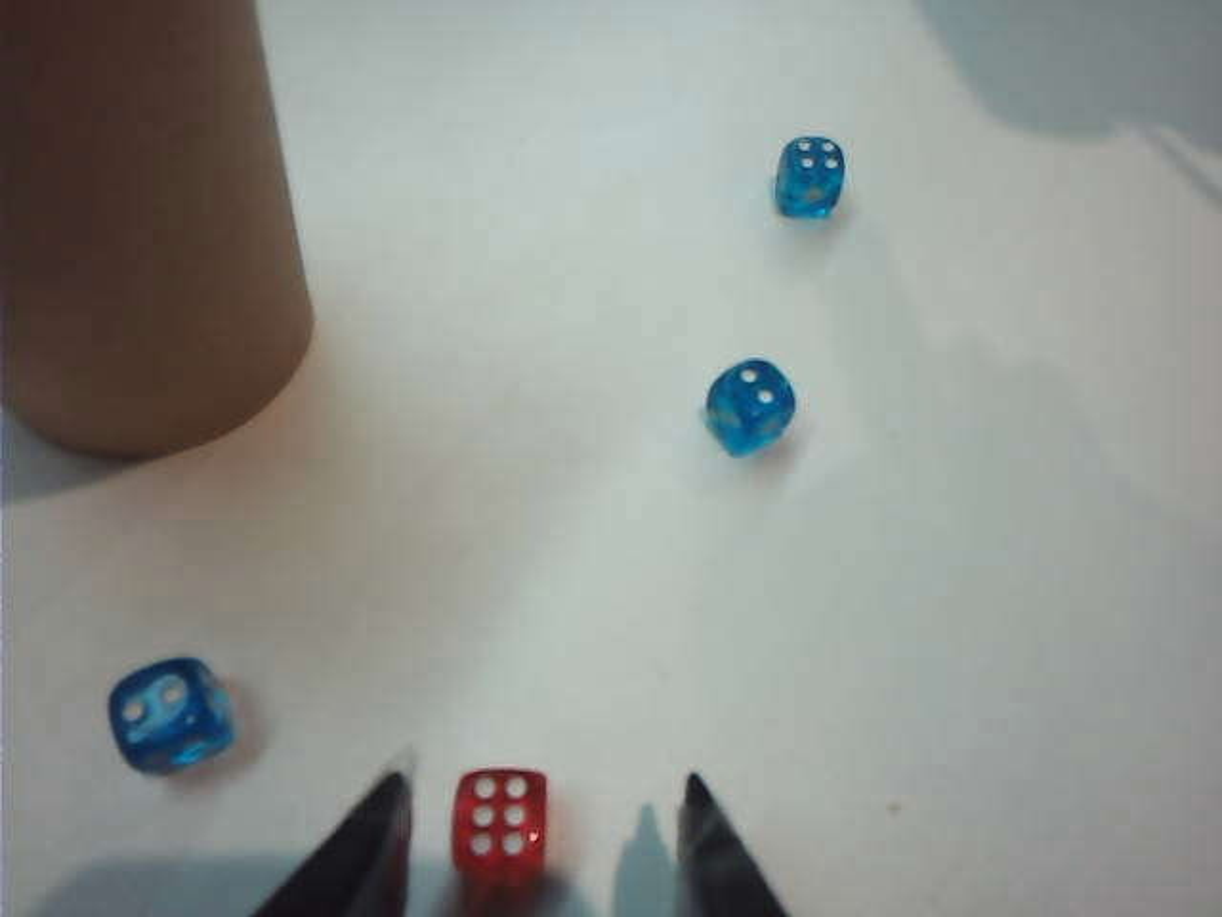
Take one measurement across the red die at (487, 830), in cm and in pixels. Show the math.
Real size ≈ 1.2 cm
Edges: (451, 830), (547, 830)
Apparent size = 547 - 451 = 96 px
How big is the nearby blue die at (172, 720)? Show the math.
Real size ≈ 1.5 cm
Edges: (152, 665), (190, 767)
Apparent size = √((190 - 152)² + (767 - 665)²) = 109 px
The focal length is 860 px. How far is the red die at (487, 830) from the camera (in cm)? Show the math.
Depth = focal length × real size / apparent size = 860 × 1.2 / 96 = 10.8 cm
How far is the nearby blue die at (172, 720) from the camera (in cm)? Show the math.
Depth = focal length × real size / apparent size = 860 × 1.5 / 109 = 11.8 cm
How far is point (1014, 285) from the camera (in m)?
0.177
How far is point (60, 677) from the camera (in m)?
0.125
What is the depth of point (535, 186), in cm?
18.2
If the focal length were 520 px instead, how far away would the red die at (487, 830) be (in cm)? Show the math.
Depth = focal length × real size / apparent size = 520 × 1.2 / 96 = 6.5 cm
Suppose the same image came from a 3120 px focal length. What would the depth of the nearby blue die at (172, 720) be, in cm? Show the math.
Depth = focal length × real size / apparent size = 3120 × 1.5 / 109 = 42.9 cm
